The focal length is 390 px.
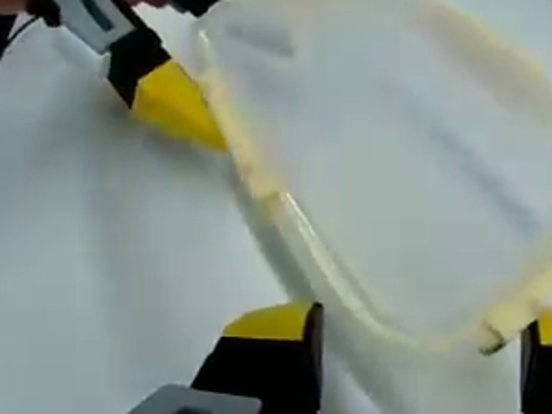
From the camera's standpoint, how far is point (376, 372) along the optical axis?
13.7cm

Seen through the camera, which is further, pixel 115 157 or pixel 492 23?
pixel 492 23

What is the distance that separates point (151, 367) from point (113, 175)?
4.31 inches

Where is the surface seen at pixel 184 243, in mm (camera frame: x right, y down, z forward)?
(-44, 18, 183)

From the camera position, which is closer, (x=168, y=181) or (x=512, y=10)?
(x=168, y=181)

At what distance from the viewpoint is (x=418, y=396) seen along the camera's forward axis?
0.421ft

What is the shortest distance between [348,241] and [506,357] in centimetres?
8.1

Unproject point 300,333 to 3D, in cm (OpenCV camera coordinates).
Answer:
(0.5, 3.2, 9.7)

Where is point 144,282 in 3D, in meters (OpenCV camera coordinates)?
(-0.064, 0.036, 0.174)

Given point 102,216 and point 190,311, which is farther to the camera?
point 102,216

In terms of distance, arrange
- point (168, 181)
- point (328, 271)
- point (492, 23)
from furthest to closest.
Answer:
point (492, 23)
point (168, 181)
point (328, 271)

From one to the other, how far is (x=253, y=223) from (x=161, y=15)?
241 mm

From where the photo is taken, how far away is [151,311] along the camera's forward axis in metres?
0.166

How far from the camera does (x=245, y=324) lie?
103mm

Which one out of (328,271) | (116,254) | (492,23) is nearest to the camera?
(328,271)

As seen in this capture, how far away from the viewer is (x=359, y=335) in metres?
0.148

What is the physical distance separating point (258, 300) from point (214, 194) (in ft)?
0.198

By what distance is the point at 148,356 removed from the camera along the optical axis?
15.5 centimetres

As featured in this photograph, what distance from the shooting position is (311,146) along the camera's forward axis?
0.633 feet

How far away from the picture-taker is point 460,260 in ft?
0.460

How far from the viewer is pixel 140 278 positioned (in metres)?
0.176

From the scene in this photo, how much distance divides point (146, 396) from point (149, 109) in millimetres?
118

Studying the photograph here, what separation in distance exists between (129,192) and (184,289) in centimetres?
6.8
